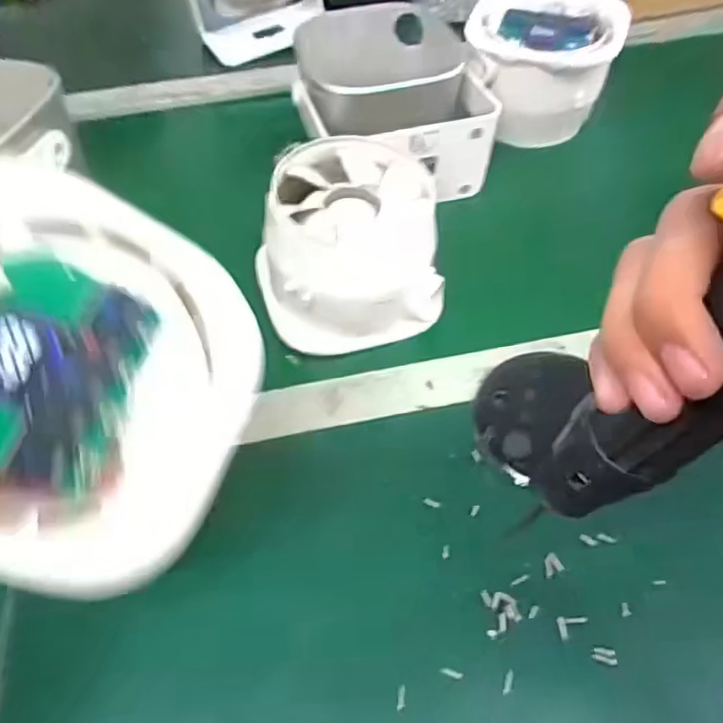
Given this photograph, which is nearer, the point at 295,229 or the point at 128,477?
the point at 128,477

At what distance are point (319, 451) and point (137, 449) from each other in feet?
0.53

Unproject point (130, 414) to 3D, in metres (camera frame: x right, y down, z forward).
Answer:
(-0.094, 0.022, 0.244)

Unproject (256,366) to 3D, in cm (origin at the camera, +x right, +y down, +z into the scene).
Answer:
(-4.7, 0.2, 26.8)

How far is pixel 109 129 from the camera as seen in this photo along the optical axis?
0.73 metres

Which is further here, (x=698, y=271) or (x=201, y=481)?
(x=201, y=481)

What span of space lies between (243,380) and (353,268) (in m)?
0.18

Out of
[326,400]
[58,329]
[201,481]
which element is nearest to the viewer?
[58,329]

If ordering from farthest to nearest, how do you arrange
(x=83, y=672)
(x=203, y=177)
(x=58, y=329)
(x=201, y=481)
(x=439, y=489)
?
(x=203, y=177), (x=439, y=489), (x=83, y=672), (x=201, y=481), (x=58, y=329)

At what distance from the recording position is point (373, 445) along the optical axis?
0.39 metres

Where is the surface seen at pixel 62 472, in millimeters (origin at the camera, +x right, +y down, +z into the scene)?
(-112, 42, 225)

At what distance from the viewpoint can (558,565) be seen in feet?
1.17

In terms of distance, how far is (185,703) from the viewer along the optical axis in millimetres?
314

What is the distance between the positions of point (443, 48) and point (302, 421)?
40.3cm

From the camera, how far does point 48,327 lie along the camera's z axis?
223mm

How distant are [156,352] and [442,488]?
209mm

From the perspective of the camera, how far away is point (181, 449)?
252 millimetres

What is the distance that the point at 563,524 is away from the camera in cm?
36.5

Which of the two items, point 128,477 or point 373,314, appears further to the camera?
point 373,314

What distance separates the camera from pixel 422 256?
1.458 feet

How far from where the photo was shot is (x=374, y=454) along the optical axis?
1.288 ft

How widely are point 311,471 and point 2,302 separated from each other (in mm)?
218

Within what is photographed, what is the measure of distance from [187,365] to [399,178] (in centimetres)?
24.8
